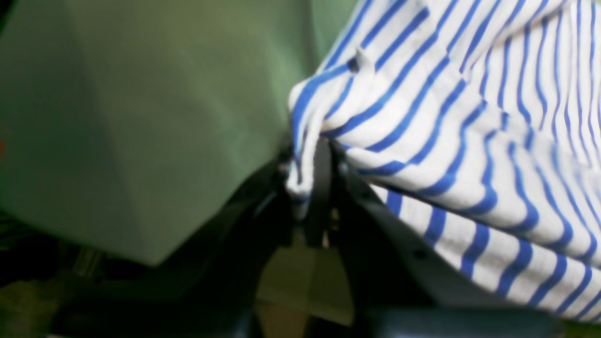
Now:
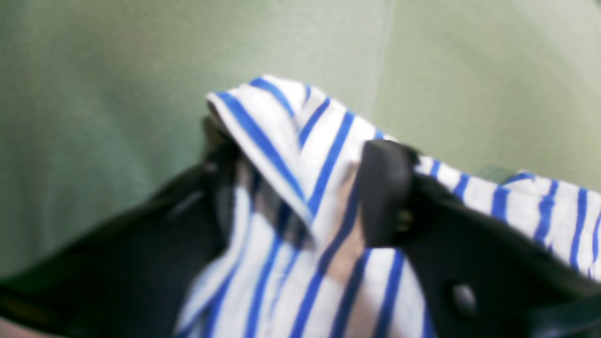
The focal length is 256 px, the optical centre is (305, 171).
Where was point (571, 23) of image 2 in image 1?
out of view
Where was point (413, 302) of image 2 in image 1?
[501, 74]
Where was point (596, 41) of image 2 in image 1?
out of view
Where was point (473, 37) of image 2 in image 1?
out of view
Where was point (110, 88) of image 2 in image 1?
out of view
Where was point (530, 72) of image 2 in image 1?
out of view
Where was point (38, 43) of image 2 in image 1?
out of view
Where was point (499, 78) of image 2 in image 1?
out of view
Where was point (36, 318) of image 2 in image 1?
on the gripper
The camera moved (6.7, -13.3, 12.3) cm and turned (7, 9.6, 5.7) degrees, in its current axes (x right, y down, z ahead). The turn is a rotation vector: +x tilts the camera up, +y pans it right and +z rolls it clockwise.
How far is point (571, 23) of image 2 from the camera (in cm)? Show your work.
Match in image 1: out of view, so can't triangulate
Depth ≈ 21.5 cm
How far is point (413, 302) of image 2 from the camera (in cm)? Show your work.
Match in image 1: (501, 74)
Lens distortion: small
Without the rotation = (501, 74) rotated by (-7, -9.6, -5.7) degrees = (427, 102)
Disparity in y = 102 - 302 = -200 px
Pixels from centre = 102 - 171 = -69 px
Depth = (focal length · move down - pixels from centre · move ahead) / disparity = (256 · (-13.3) - (-69) · 12.3) / (-200) = (-3404.8 - (-848.7)) / (-200) = -2556.1 / (-200) = 12.8 cm
